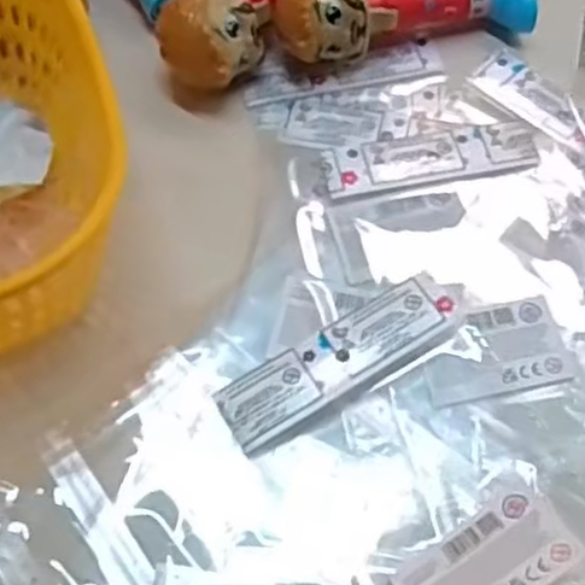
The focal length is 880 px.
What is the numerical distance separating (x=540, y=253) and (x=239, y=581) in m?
0.189

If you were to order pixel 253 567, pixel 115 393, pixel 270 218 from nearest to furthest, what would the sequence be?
pixel 253 567 → pixel 115 393 → pixel 270 218

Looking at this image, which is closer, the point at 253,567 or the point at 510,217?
the point at 253,567

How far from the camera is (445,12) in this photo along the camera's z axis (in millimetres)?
435

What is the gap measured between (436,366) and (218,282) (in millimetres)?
100

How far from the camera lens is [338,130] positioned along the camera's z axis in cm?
41.8

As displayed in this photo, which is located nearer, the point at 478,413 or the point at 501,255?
the point at 478,413

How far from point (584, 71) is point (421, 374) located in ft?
0.594

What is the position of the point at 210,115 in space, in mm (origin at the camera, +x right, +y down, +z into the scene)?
(-39, -85, 429)

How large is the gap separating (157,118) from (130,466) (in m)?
0.169

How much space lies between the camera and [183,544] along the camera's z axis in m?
0.324

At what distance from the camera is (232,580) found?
1.035 ft

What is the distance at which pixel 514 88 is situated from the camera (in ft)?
1.404

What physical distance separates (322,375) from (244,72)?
0.163 m

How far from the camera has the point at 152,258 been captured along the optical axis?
39.0cm

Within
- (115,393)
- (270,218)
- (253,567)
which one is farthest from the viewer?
(270,218)

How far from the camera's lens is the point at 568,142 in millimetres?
408

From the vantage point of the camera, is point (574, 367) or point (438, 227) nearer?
point (574, 367)

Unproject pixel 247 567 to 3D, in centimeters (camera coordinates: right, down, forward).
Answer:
(-1.6, 10.0, 31.7)

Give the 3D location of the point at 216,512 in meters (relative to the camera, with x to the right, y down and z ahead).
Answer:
(-0.028, 0.082, 0.328)

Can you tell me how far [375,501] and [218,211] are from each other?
0.494 feet

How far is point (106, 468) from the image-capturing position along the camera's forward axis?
34.0 centimetres

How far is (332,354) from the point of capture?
34.6 centimetres
